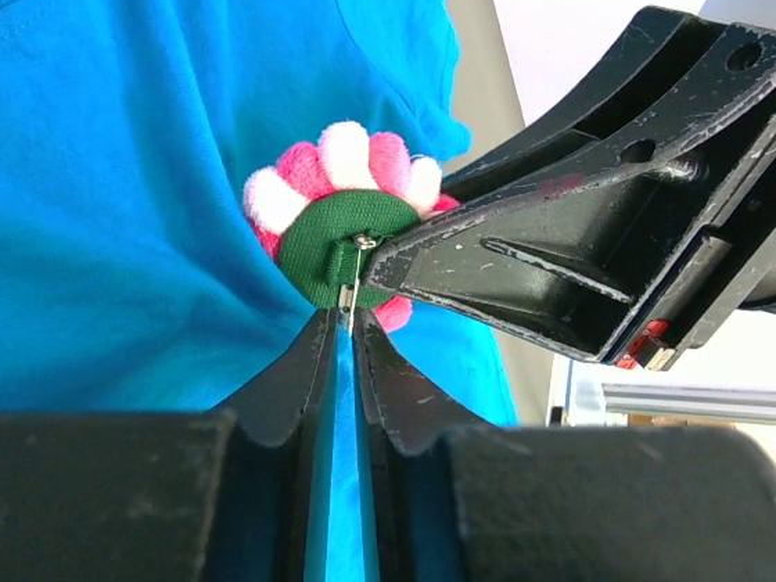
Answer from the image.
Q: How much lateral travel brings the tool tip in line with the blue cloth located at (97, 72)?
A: 0.057 m to the left
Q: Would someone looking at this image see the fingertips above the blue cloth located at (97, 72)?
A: No
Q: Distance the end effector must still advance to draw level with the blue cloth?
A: Approx. 0.029 m
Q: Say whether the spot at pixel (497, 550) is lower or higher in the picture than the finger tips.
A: Lower
